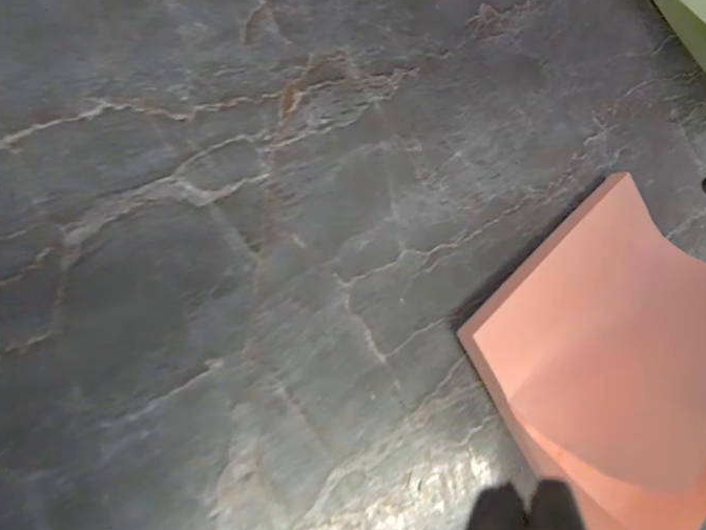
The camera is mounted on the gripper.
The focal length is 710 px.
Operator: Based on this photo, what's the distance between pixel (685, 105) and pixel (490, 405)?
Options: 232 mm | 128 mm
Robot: 128 mm
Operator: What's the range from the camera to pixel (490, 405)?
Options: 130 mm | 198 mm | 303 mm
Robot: 198 mm
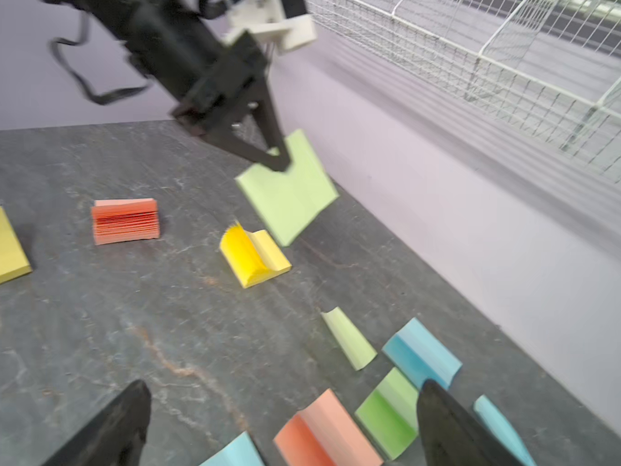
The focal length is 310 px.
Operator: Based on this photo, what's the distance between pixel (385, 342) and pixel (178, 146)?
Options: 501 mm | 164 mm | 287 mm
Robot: 501 mm
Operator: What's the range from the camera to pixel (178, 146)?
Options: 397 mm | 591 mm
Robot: 591 mm
